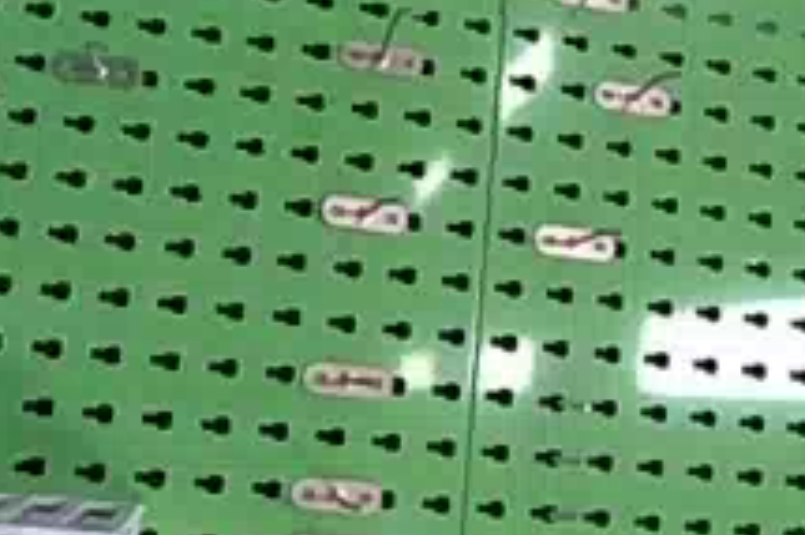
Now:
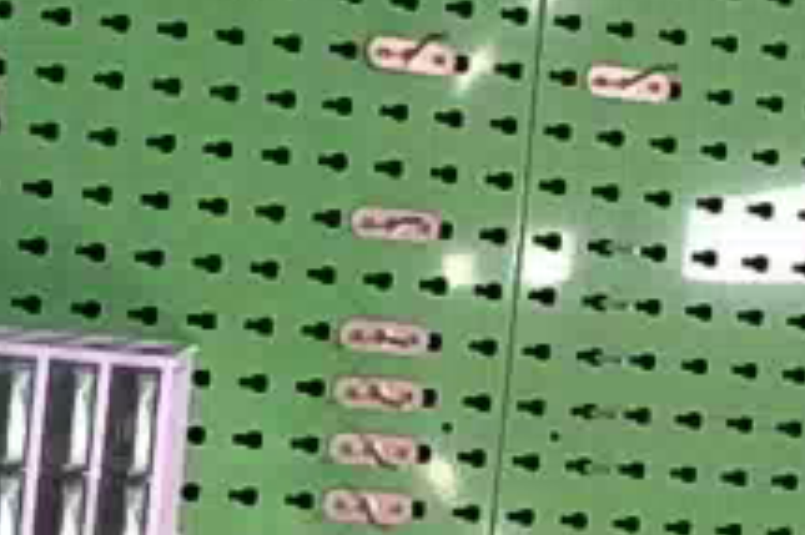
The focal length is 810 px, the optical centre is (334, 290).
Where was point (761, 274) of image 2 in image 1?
[710, 429]
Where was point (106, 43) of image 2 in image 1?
[61, 197]
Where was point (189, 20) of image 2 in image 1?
[144, 177]
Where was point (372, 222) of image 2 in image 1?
[325, 378]
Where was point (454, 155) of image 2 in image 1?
[408, 311]
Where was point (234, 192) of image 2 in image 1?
[186, 346]
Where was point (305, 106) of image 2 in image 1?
[260, 262]
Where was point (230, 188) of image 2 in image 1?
[182, 343]
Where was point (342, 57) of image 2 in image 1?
[297, 215]
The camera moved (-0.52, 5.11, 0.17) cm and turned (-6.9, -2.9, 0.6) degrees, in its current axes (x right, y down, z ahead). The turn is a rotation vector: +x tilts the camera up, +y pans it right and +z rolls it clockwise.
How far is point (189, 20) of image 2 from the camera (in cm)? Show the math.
Same point in image 1: (144, 177)
Lens distortion: small
Corrected for the turn = (144, 177) rotated by (6.9, 2.9, -0.6) degrees = (181, 79)
Parallax in y = 79 − 20 = 59 px
Pixels from centre = 79 − 290 = -211 px
Depth = (focal length × move down − pixels from centre × move ahead) ÷ parallax = (810 × 5.11 − (-211) × 0.17) ÷ 59 = (4139.1 − (-35.87)) ÷ 59 = 4174.97 ÷ 59 = 70.8 cm
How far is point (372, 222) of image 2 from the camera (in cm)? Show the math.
Same point in image 1: (325, 378)
Lens distortion: small
Corrected for the turn = (325, 378) rotated by (6.9, 2.9, -0.6) degrees = (366, 280)
Parallax in y = 280 − 222 = 58 px
Pixels from centre = 280 − 290 = -10 px
Depth = (focal length × move down − pixels from centre × move ahead) ÷ parallax = (810 × 5.11 − (-10) × 0.17) ÷ 58 = (4139.1 − (-1.7)) ÷ 58 = 4140.8 ÷ 58 = 71.4 cm
